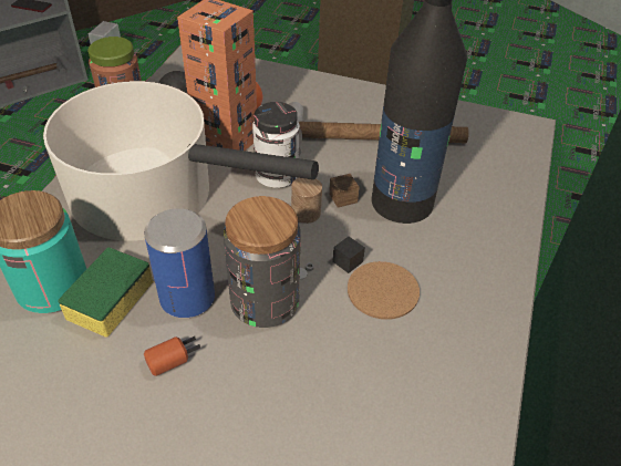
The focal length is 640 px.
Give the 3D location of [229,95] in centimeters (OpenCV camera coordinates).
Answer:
(-11.0, -18.7, 87.2)

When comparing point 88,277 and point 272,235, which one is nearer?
point 272,235

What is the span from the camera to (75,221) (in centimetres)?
85.7

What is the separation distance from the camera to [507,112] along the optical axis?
1062 mm

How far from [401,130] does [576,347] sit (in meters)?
0.405

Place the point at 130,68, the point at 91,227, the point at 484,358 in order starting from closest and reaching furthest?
the point at 484,358, the point at 91,227, the point at 130,68

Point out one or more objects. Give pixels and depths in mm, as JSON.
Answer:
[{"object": "bottle", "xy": [418, 109], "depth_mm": 740}, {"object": "block", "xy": [343, 190], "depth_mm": 871}, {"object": "jar", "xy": [262, 260], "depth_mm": 655}, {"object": "coaster", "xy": [383, 290], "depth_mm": 783}]

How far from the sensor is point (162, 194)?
79.6 cm

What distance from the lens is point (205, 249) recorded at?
2.281 feet

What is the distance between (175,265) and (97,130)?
1.105 feet

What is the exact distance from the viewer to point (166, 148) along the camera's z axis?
0.964 metres

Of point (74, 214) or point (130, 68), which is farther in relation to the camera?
point (130, 68)

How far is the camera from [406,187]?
826mm

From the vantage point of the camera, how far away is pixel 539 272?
2.057m

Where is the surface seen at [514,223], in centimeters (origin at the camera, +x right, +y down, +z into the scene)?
(28.0, -1.4, 87.8)

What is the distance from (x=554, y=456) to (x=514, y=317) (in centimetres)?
23.3

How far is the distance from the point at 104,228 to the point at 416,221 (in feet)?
1.357

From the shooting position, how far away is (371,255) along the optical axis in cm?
82.9
